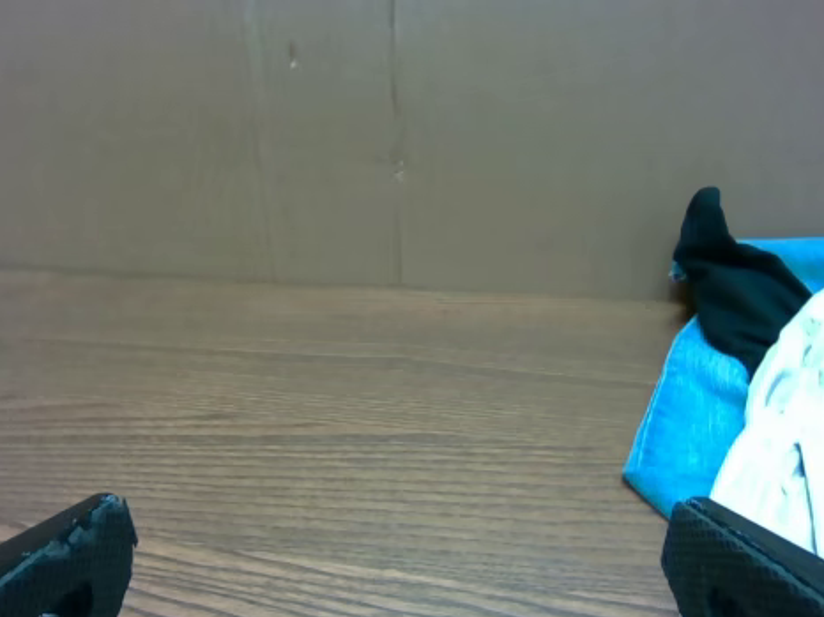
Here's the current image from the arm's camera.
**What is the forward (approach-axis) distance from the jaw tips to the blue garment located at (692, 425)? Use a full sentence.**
Looking down the gripper's axis, the fingertips are behind the blue garment located at (692, 425) by 262 millimeters.

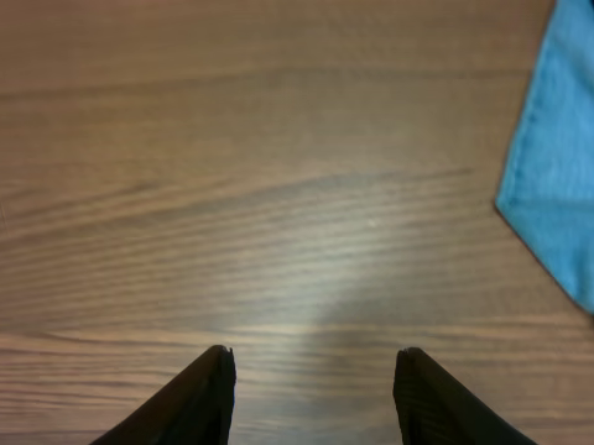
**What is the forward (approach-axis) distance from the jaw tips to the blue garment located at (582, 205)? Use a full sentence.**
Looking down the gripper's axis, the fingertips are behind the blue garment located at (582, 205) by 212 millimeters.

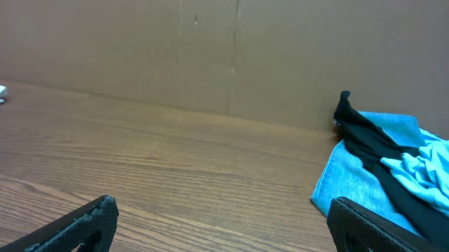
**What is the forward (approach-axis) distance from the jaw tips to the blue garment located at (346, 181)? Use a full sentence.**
Looking down the gripper's axis, the fingertips are behind the blue garment located at (346, 181) by 256 millimeters.

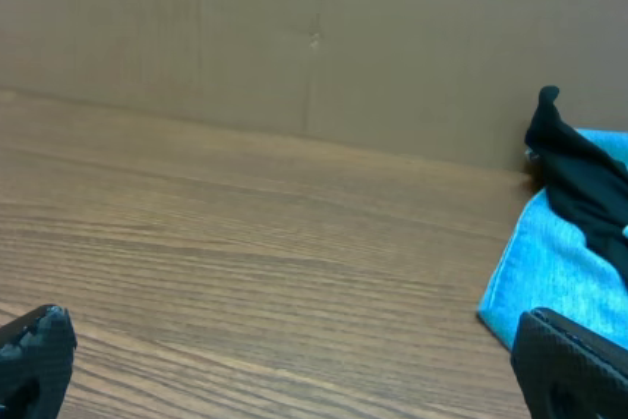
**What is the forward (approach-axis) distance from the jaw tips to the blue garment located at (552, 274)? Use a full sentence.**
Looking down the gripper's axis, the fingertips are behind the blue garment located at (552, 274) by 258 millimeters.

